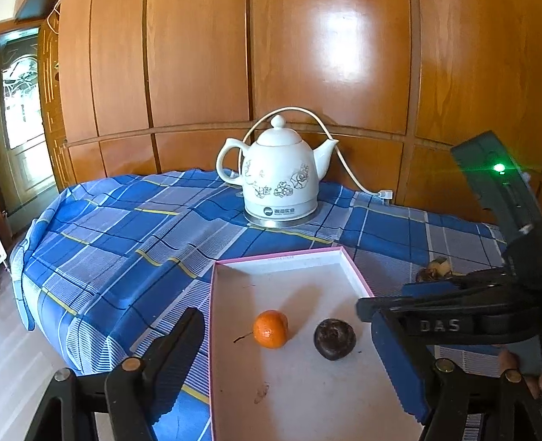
How much distance separates the camera from pixel 257,250? Round it.
=> 0.43 m
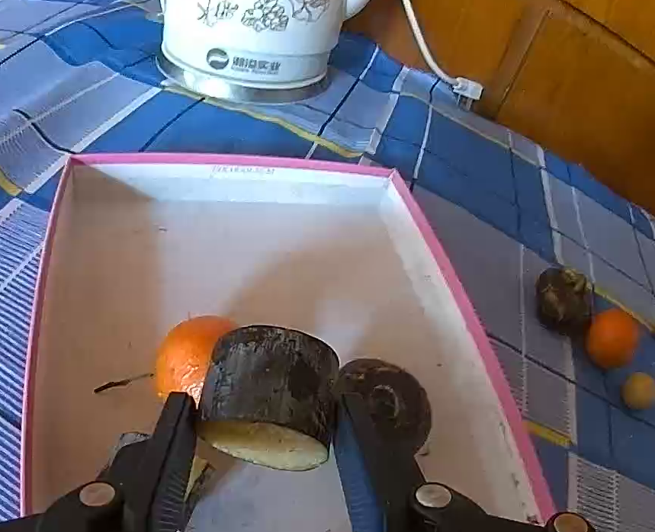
How much distance separates the camera from pixel 478,309? Round it.
=> 0.27 m
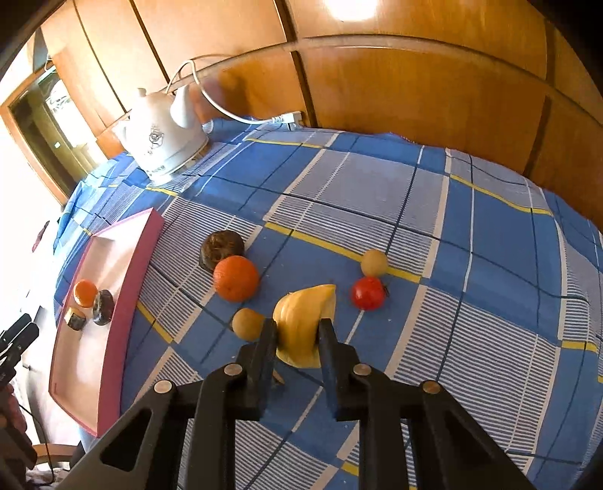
How much distance separates the camera from pixel 454,223? Round it.
=> 0.19 m
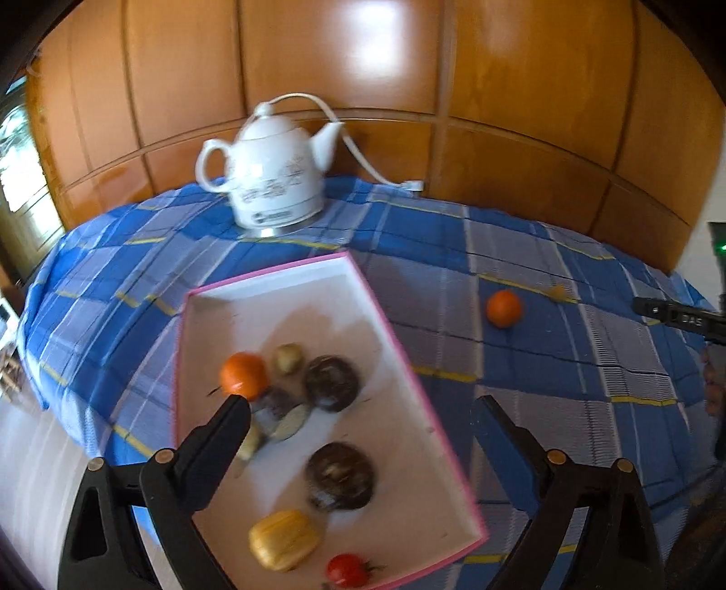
How much distance separates the camera from pixel 558,380? Round it.
=> 0.23 m
